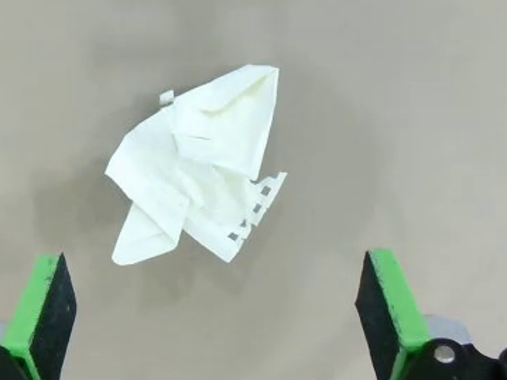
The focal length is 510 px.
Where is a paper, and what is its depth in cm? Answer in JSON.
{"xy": [188, 164], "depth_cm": 21.5}
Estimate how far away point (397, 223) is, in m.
0.237
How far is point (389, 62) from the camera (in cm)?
22.8
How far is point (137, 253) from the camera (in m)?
0.220
